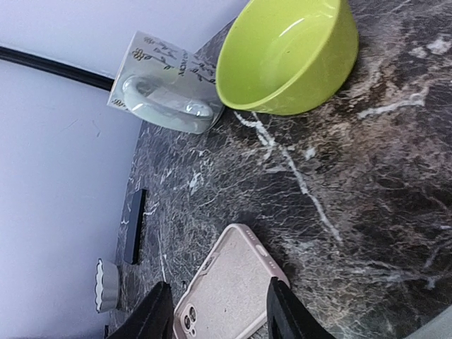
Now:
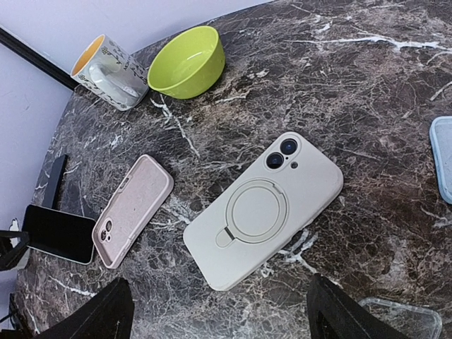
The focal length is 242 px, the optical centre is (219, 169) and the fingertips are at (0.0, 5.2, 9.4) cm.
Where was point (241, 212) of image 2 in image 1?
out of view
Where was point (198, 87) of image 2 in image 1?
[317, 89]
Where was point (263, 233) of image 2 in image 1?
out of view
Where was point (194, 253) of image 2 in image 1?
out of view
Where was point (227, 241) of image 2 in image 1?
out of view
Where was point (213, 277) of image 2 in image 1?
out of view
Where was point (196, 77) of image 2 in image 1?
[312, 73]
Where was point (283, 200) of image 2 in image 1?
out of view
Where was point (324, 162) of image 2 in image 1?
out of view
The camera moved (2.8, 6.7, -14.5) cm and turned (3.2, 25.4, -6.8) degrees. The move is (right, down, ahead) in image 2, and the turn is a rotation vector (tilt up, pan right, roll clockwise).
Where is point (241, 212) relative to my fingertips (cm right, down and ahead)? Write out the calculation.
Same point in image 1: out of view, so can't triangulate
Estimated depth ≈ 21.0 cm
Right of the camera = (x - centre x) · depth / focal length = (241 - 219) · 21.0 / 242 = 1.9 cm
Down from the camera = (y - centre y) · depth / focal length = (212 - 169) · 21.0 / 242 = 3.7 cm
Offset = (right, down, depth) - fingertips = (1.9, 3.7, 21.0) - (0.0, 5.2, 9.4) = (1.9, -1.5, 11.6) cm
Between the fingers? no
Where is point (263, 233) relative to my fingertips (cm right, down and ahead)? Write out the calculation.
Same point in image 1: out of view, so can't triangulate
Estimated depth ≈ 19.3 cm
Right of the camera = (x - centre x) · depth / focal length = (263 - 219) · 19.3 / 242 = 3.5 cm
Down from the camera = (y - centre y) · depth / focal length = (233 - 169) · 19.3 / 242 = 5.1 cm
Offset = (right, down, depth) - fingertips = (3.5, 5.1, 19.3) - (0.0, 5.2, 9.4) = (3.5, -0.1, 9.9) cm
Between the fingers? no
